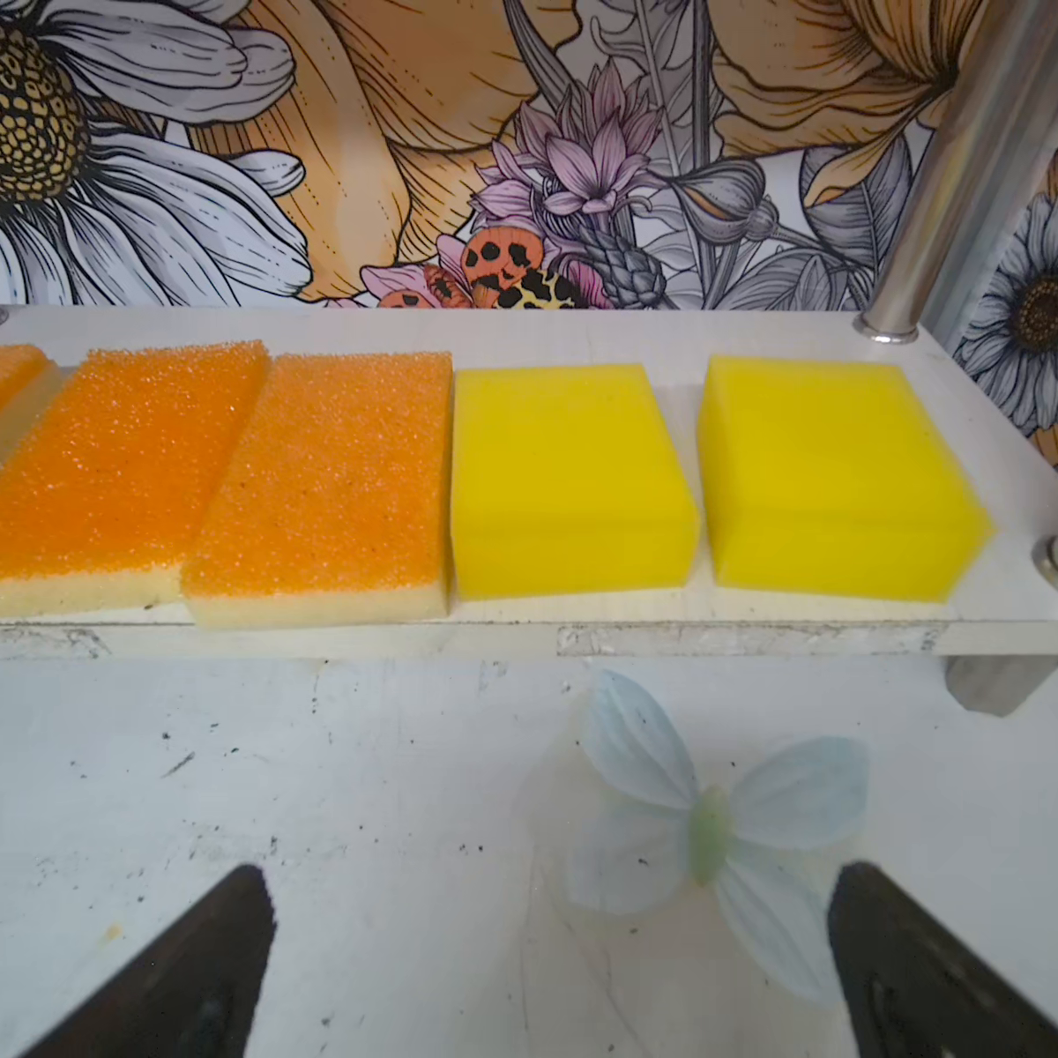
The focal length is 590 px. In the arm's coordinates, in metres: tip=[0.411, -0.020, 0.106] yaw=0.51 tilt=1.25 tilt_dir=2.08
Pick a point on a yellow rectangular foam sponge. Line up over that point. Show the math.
Yellow rectangular foam sponge: pixel (841, 501)
Spot straight below the gripper: (557, 1023)
Gap right in the image ≈ 0.083 m
Gap up in the image ≈ 0.101 m
Image right, in the arm's axes = (cos(yaw), sin(yaw)) = (cos(0.51), sin(0.51)) = (0.873, 0.488)
Image up, in the arm's axes = (-sin(yaw), cos(yaw)) = (-0.488, 0.873)
Move = gap right × image right + gap up × image up = 0.083 × (0.873, 0.488) + 0.101 × (-0.488, 0.873) = (0.023, 0.129) m
Goal = tip + move = (0.411, -0.020) + (0.023, 0.129) = (0.434, 0.109) m
Distance to move = √(0.023² + 0.129²) = 0.131 m
Lined up to begin with (within 0.02 m)? 0.131 ≥ 0.02, so no
